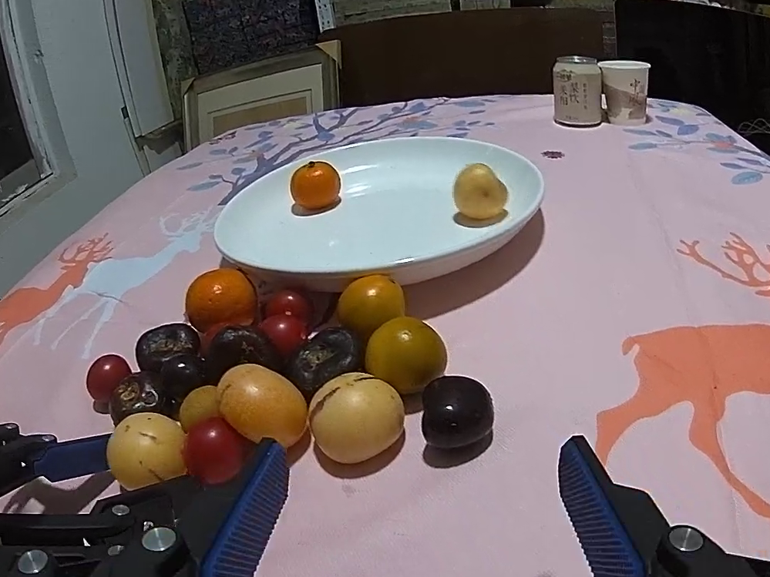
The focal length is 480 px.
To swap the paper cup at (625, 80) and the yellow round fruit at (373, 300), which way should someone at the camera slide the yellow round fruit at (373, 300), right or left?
Right.
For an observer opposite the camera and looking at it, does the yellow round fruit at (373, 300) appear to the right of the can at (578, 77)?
Yes.
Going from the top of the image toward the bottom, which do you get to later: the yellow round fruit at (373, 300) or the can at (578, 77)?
The yellow round fruit.
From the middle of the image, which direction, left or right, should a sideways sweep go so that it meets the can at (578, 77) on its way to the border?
Right.
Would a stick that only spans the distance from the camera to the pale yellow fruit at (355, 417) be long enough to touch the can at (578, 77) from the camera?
No.
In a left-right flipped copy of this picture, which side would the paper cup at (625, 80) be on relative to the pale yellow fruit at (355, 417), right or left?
Left.
